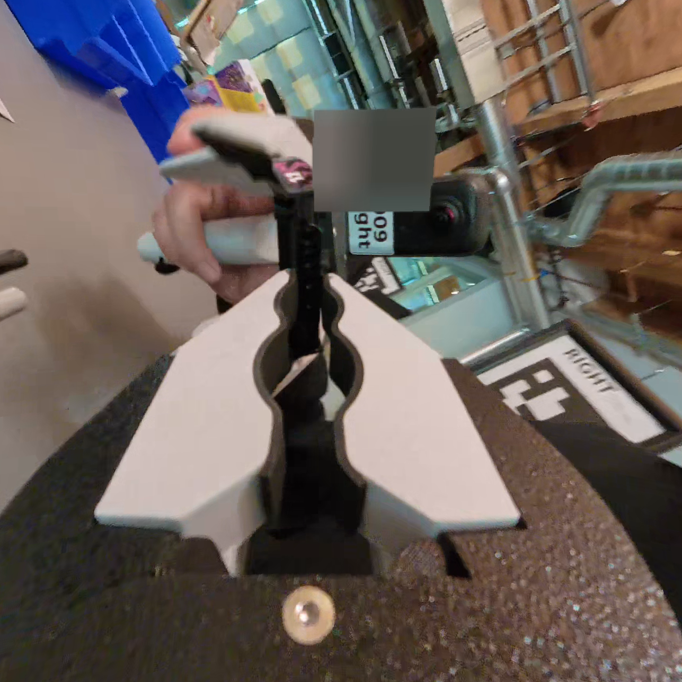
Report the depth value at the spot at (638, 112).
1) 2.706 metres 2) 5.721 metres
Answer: 1)
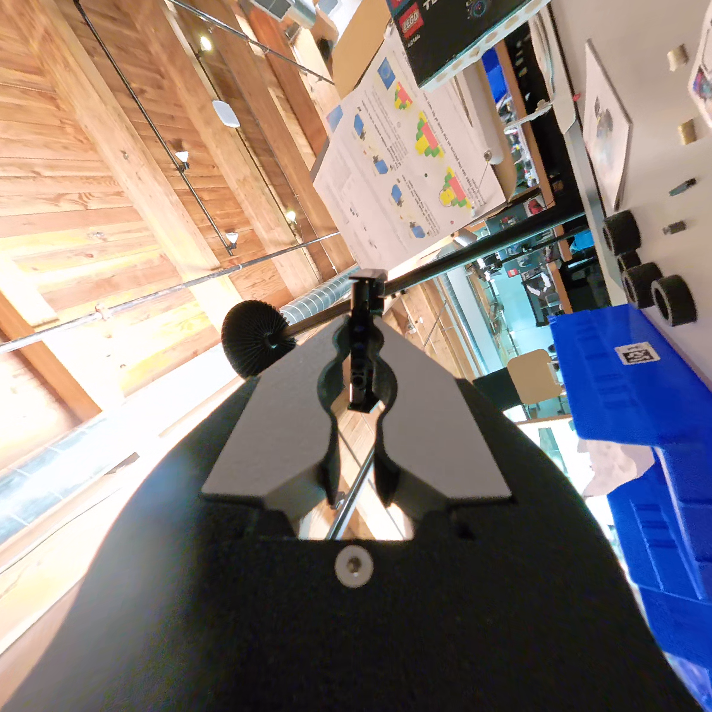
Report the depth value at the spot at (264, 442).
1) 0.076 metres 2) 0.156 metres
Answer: 1)
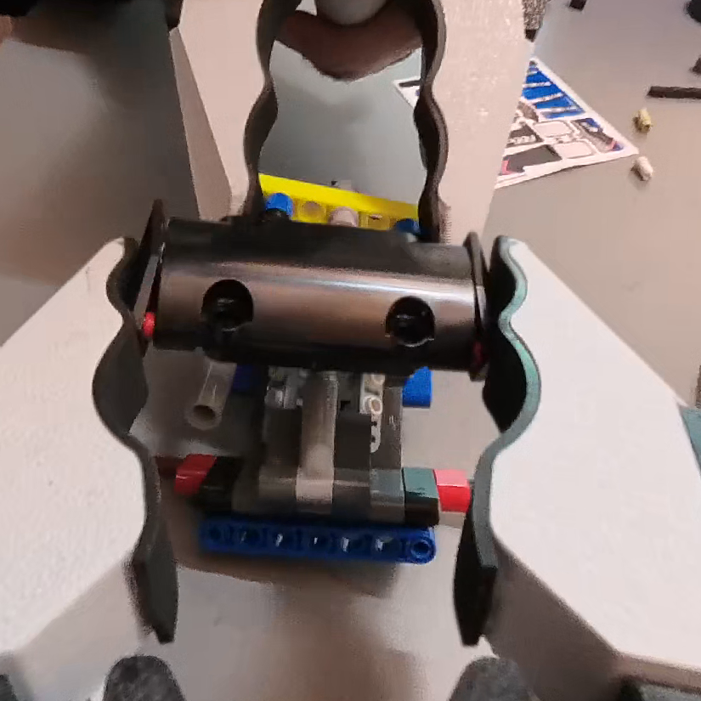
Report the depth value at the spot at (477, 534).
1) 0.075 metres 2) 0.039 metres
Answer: 1)
